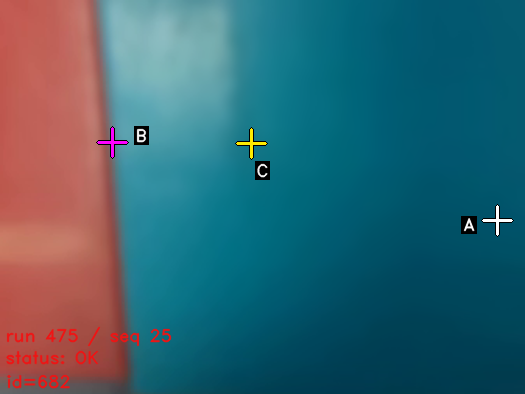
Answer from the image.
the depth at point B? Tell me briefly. 6.3cm or so.
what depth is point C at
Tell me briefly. Roughly 6.1cm from the viewpoint.
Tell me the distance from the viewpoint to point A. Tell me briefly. Approximately 6.1cm.
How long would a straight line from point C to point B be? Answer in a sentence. My estimate is 1.1cm.
